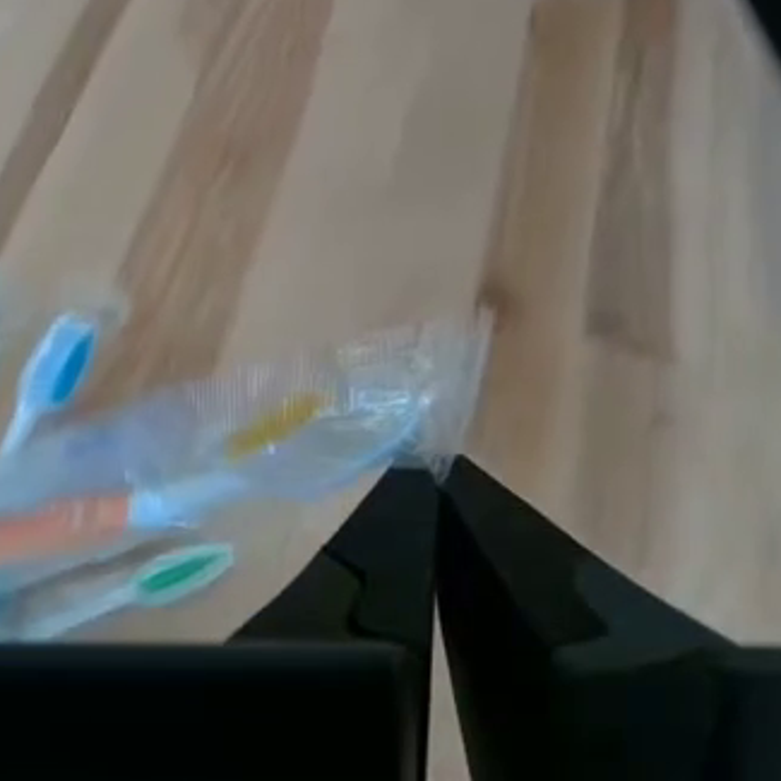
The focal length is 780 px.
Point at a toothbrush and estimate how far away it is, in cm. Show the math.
Position in the image: (56, 368)
Edges: (16, 448), (81, 319)
Size in pixels = √((81 - 16)² + (448 - 319)²) = 144 px
Physical size ≈ 4.4 cm
Distance = focal length · physical size / size in pixels = 780 · 4.4 / 144 = 23.8 cm
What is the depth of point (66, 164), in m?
0.307
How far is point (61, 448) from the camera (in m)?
0.247
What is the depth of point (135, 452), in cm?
25.7
